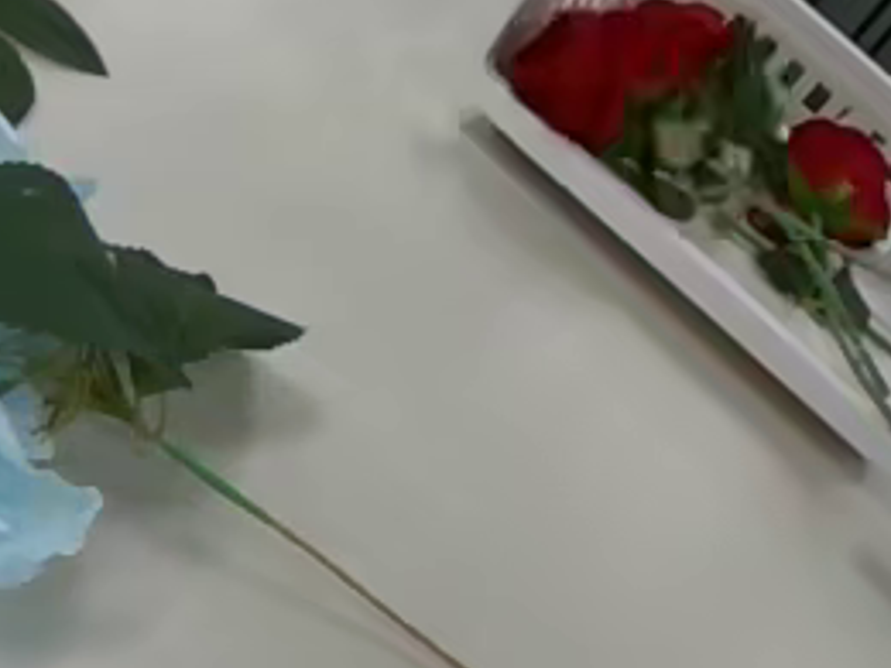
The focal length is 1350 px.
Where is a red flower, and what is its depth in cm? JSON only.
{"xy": [831, 162], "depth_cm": 86.0}
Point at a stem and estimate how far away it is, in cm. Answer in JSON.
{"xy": [162, 443], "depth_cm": 47.6}
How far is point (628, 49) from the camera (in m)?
0.757
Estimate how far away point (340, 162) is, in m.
0.672
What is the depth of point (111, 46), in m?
0.629
